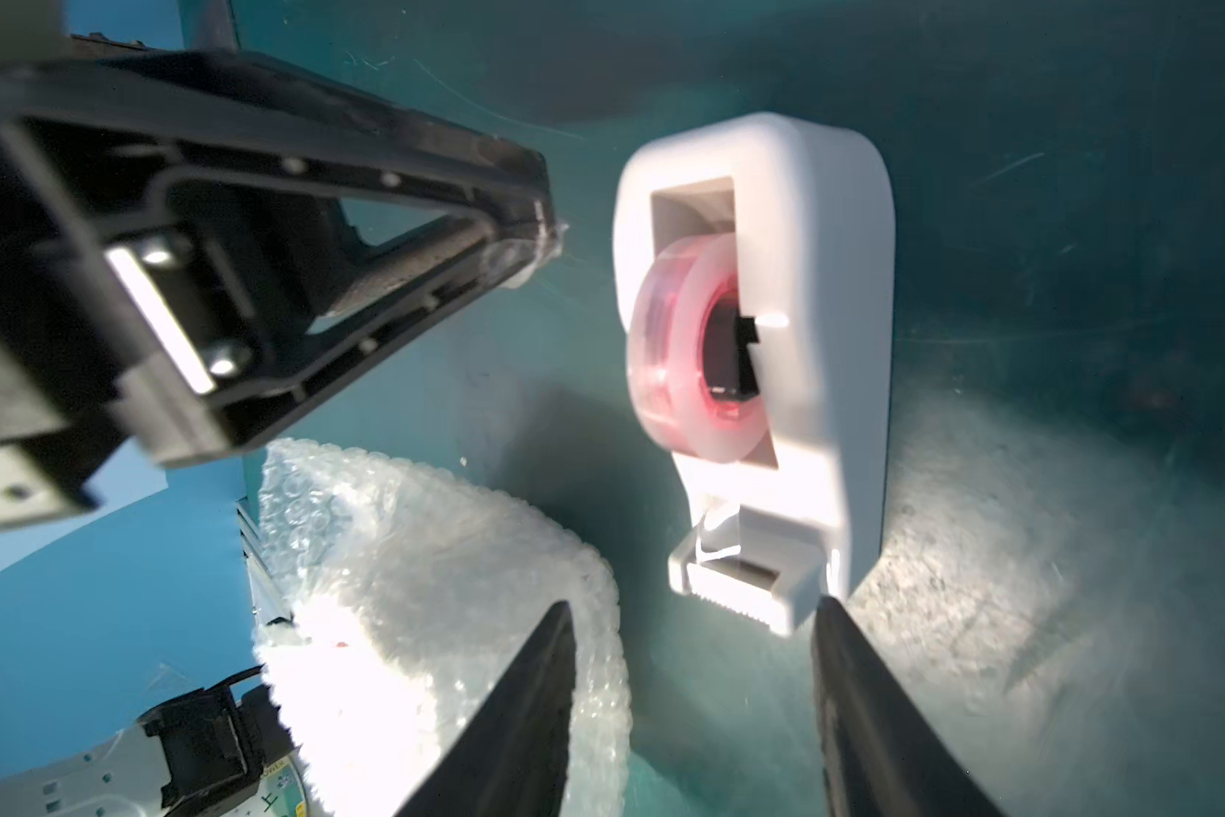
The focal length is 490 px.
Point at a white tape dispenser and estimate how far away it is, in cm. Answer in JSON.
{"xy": [752, 218], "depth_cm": 10.2}
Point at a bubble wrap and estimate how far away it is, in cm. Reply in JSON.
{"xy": [420, 569], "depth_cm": 19.1}
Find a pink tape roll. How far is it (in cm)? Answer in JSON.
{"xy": [699, 426], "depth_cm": 10.8}
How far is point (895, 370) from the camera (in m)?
0.14
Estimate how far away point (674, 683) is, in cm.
20.5
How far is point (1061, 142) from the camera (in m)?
0.11
